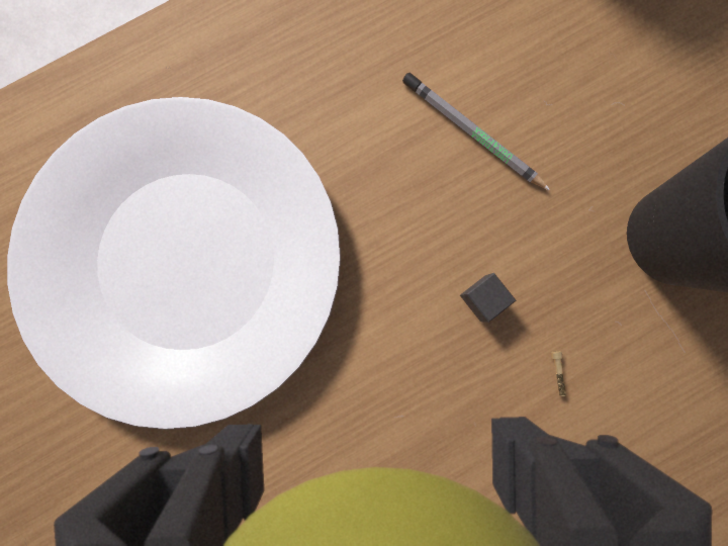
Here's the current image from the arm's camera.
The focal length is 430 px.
* **lens-to-plate near x=173, y=262 distance (millimeters):** 256
* **camera-to-pencil near x=472, y=129 distance (millimeters):** 259
* **d(the pencil near x=472, y=129, the plate near x=173, y=262) (millimeters):** 198
* **depth reading for the bolt near x=559, y=371 (millimeters):** 248
* **range to the surface at x=429, y=50 (millimeters):** 271
